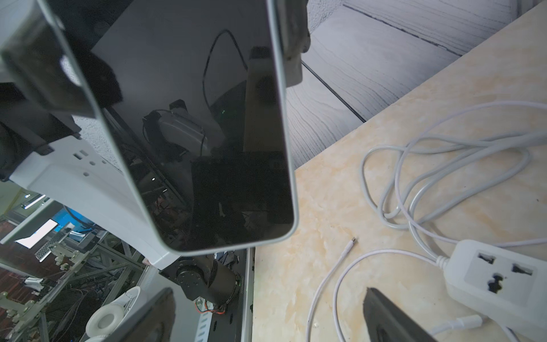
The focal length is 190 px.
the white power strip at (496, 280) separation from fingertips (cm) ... 19.0
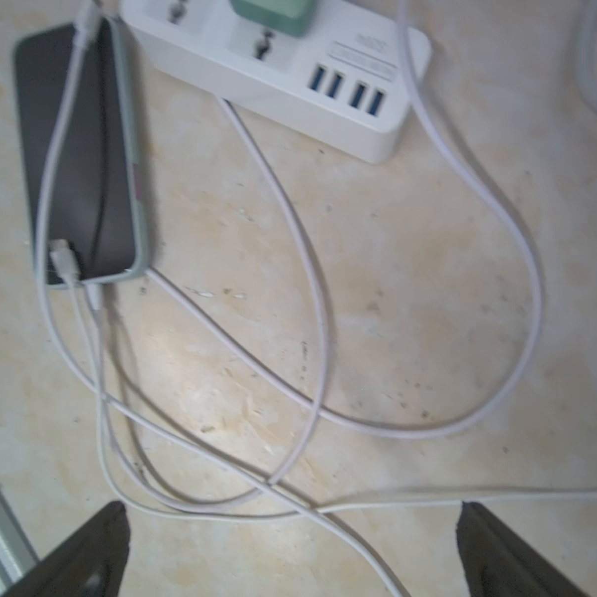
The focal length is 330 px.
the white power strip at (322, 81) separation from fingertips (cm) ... 17.1
